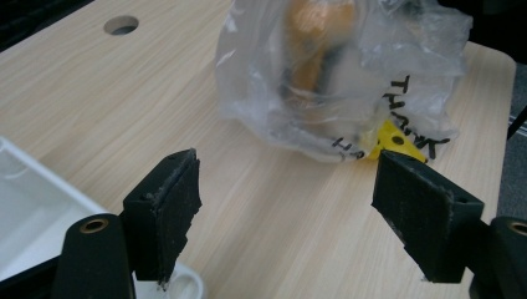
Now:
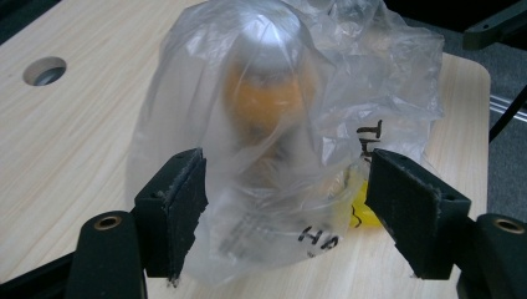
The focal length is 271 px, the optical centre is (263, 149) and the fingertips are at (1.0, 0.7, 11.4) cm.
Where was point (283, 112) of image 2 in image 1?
[330, 25]
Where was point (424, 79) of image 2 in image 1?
[451, 43]
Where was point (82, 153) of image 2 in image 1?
[147, 86]
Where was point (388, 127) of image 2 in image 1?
[414, 84]
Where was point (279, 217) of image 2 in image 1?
[317, 125]
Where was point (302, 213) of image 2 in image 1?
[336, 126]
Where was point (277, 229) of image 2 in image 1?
[315, 134]
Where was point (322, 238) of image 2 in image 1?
[352, 148]
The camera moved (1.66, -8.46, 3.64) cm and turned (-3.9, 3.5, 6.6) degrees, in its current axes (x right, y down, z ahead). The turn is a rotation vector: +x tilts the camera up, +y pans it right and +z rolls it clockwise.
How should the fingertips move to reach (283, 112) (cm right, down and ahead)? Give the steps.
In image 1: (330, 25)
Lens distortion: small
With the camera's turn undone = (330, 25) rotated by (3.9, -3.5, -6.6) degrees = (299, -3)
Shift in y = -3 - 112 = -115 px
Pixels from centre = -3 - 149 = -152 px
Depth = (focal length · move down - pixels from centre · move ahead) / shift = (271 · (-8.46) - (-152) · 3.64) / (-115) = (-2292.66 - (-553.28)) / (-115) = -1739.38 / (-115) = 15.1 cm
Right of the camera = (x - centre x) · depth / focal length = (283 - 263) · 15.1 / 271 = 1.1 cm
Down from the camera = (y - centre y) · depth / focal length = (112 - 149) · 15.1 / 271 = -2.1 cm
From the fingertips = (right, down, depth) - fingertips = (1.1, -2.1, 15.1) - (1.0, 0.7, 11.4) = (0.1, -2.8, 3.7) cm
Would closing now pinch that exact spot? no
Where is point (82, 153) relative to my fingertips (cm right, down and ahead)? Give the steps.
In image 1: (147, 86)
Lens distortion: small
With the camera's turn undone = (147, 86) rotated by (3.9, -3.5, -6.6) degrees = (117, 80)
Shift in y = 80 - 153 = -73 px
Pixels from centre = 80 - 149 = -69 px
Depth = (focal length · move down - pixels from centre · move ahead) / shift = (271 · (-8.46) - (-69) · 3.64) / (-73) = (-2292.66 - (-251.16)) / (-73) = -2041.5 / (-73) = 28.0 cm
Right of the camera ≈ -18.9 cm
Down from the camera ≈ 0.4 cm
From the fingertips = (right, down, depth) - fingertips = (-18.9, 0.4, 28.0) - (1.0, 0.7, 11.4) = (-19.9, -0.3, 16.6) cm
Would closing now pinch that exact spot? no
